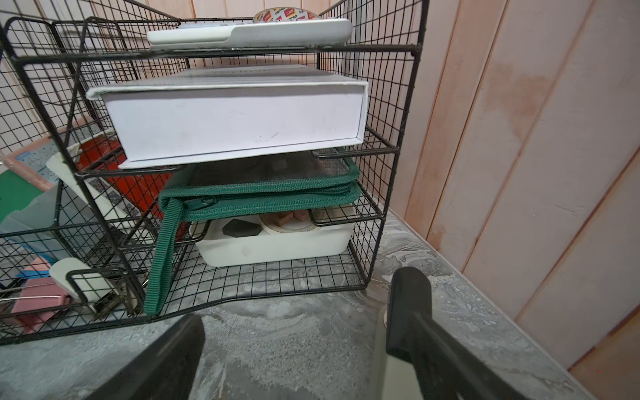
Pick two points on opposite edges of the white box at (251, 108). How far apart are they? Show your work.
Real span ≈ 16.6 cm
Edges: (113, 124), (367, 96)
Span in pixels = sqrt((367 - 113)^2 + (124 - 96)^2) = 256 px
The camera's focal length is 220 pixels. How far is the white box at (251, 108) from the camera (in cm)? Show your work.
Depth = focal length * real span / span in pixels = 220 * 16.6 / 256 = 14.3 cm
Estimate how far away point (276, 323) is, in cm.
21.9
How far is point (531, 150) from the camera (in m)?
0.23
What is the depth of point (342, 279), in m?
0.26
